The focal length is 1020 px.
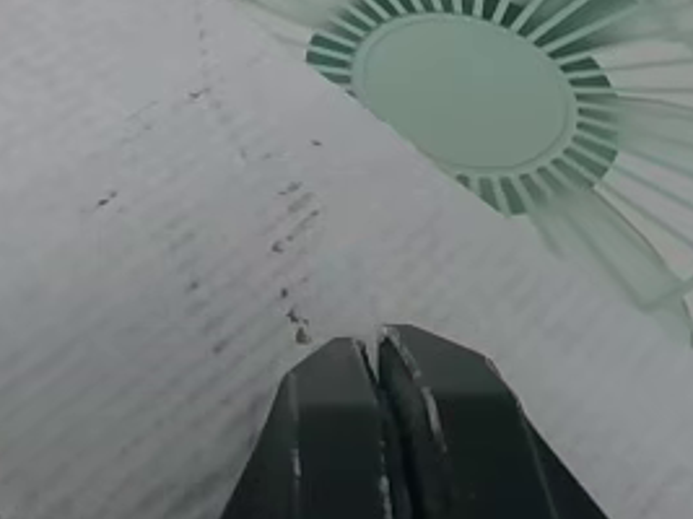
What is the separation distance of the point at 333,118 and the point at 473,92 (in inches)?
0.87

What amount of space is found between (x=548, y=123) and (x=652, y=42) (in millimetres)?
28

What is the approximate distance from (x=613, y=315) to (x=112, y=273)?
0.057 meters

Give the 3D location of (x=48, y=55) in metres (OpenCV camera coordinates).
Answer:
(-0.037, -0.025, 0.125)

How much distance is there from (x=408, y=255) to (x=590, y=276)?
2.2cm

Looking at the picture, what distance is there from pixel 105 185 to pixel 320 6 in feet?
0.151

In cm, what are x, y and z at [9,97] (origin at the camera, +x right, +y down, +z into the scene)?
(-4.0, -1.9, 12.0)

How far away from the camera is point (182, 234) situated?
11.2 cm

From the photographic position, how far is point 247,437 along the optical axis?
100mm

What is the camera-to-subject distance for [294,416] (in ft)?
0.282

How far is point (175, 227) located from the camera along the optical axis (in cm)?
11.3

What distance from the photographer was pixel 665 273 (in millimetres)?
125

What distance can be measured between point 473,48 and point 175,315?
63 mm

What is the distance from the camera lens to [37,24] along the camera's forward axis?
128mm

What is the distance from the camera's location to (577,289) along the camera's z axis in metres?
0.121

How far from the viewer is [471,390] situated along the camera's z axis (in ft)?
0.288

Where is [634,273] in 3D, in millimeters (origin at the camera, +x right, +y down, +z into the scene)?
(34, 2, 124)

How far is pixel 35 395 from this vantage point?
9.7cm
